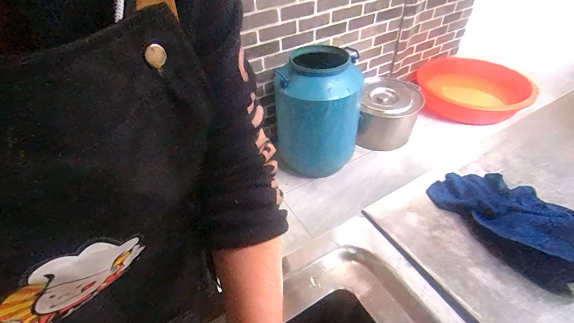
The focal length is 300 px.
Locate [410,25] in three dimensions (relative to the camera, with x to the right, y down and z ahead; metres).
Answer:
(0.750, -0.828, 1.840)

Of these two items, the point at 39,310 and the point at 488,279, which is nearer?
the point at 39,310

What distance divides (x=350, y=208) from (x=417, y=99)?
0.686m

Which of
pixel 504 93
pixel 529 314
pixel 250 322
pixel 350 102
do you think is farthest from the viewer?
pixel 504 93

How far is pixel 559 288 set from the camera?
323 millimetres

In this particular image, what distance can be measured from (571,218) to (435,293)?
0.572 ft

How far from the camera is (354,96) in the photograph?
129.9cm

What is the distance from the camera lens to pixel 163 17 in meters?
0.172

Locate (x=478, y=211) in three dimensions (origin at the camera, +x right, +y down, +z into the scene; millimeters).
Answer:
(246, 65, 389)

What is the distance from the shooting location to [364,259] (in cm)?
37.5

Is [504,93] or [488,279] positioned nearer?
[488,279]

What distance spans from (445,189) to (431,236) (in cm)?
8.2

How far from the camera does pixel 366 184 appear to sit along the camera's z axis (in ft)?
4.622

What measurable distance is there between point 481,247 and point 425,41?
1.895m

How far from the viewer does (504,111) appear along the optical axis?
1.515 meters

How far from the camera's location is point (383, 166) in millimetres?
1469

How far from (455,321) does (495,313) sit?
1.55 inches

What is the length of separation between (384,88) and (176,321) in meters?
1.586

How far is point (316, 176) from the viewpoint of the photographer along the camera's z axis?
1.511m

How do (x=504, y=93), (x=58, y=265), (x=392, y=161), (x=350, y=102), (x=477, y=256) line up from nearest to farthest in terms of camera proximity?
(x=58, y=265) → (x=477, y=256) → (x=350, y=102) → (x=392, y=161) → (x=504, y=93)

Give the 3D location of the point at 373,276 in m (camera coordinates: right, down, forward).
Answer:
(0.103, 0.137, 0.361)

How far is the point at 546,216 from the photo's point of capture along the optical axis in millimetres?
352
